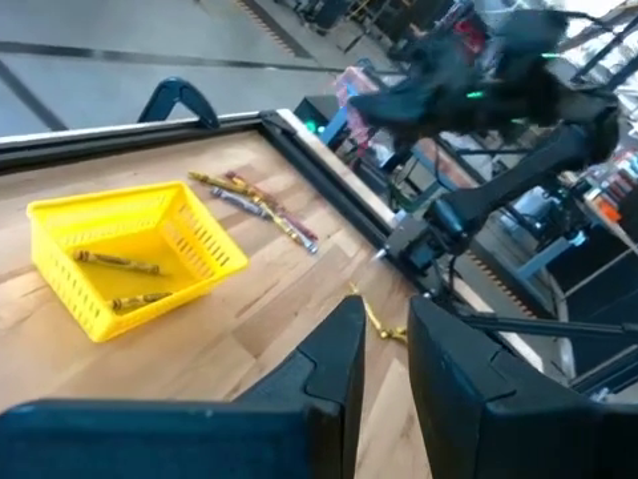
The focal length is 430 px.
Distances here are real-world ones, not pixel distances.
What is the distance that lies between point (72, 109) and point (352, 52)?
4.553 meters

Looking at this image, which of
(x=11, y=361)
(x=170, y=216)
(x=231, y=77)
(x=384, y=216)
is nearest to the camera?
(x=11, y=361)

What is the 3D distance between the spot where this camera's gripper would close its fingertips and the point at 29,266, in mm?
349

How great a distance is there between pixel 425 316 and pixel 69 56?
2.563 metres

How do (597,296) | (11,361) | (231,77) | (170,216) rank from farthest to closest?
1. (597,296)
2. (231,77)
3. (170,216)
4. (11,361)

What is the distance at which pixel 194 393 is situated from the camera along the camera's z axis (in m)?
0.366

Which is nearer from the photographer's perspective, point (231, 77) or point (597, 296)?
point (231, 77)

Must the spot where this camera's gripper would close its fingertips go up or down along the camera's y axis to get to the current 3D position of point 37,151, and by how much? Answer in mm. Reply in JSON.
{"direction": "up", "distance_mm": 103}

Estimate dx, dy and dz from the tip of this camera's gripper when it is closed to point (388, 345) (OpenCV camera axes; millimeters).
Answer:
(78, 124, 472)

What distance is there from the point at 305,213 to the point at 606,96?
458 millimetres

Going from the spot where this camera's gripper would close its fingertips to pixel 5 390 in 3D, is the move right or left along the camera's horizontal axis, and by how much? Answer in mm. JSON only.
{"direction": "left", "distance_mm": 219}

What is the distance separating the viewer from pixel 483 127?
474 mm

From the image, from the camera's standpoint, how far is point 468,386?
0.063 m

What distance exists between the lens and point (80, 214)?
36.5cm

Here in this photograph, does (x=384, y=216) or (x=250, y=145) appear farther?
(x=384, y=216)

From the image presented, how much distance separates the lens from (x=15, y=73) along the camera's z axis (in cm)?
183.6

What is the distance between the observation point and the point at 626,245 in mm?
3916

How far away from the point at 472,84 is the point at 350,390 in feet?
1.458

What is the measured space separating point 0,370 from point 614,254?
15.841 feet

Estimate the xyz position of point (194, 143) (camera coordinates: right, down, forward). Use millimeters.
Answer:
(-174, -136, 622)

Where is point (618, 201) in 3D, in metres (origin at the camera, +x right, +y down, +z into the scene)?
(2.964, -0.375, 4.027)

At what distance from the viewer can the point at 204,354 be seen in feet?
1.303

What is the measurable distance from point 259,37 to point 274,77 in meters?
0.727

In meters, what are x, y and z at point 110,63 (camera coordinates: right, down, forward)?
(-1.098, -0.933, 2.354)

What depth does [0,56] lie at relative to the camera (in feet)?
6.086

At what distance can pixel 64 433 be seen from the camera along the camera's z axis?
0.118 ft

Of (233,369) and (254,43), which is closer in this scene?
(233,369)
